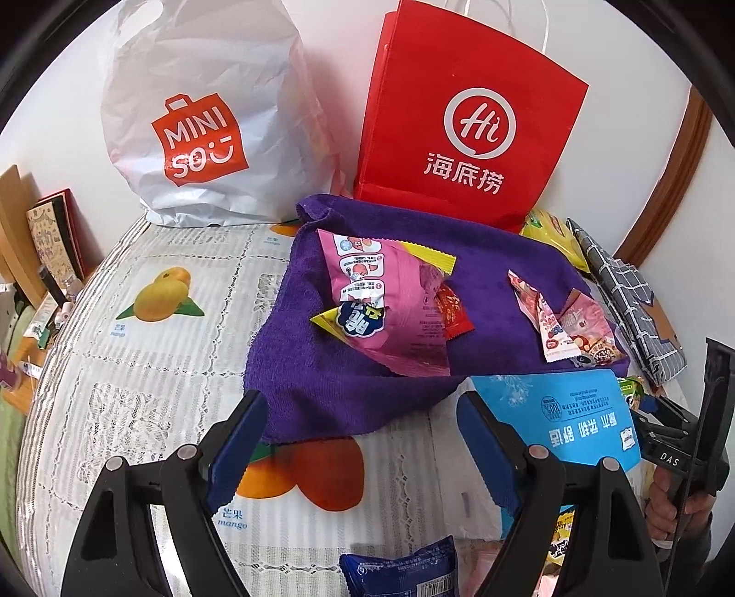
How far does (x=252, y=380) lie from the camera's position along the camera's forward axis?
14.3cm

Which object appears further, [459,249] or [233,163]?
[459,249]

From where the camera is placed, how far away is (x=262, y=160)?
21.7 cm

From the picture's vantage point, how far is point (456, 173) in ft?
0.89

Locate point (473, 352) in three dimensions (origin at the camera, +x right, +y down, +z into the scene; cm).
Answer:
(9.0, 2.7, 21.6)

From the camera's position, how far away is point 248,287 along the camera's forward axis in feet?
0.73

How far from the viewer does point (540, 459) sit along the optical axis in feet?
0.21

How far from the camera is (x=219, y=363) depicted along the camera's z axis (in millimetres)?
174

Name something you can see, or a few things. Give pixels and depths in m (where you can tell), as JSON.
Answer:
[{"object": "white shopping bag", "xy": [202, 120], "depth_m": 0.172}, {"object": "dark blue packet", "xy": [404, 570]}]

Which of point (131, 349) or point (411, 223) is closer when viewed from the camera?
point (131, 349)

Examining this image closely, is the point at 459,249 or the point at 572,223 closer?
the point at 459,249

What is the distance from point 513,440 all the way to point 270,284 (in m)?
0.21

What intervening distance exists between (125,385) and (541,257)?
0.47 metres

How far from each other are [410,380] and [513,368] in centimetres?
11.4

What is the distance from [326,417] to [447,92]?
301 millimetres

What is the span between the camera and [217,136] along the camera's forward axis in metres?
0.19

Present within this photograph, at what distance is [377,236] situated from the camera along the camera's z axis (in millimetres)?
292

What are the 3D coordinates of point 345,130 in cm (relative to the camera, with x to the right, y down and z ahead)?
(-2.3, -25.1, 31.4)
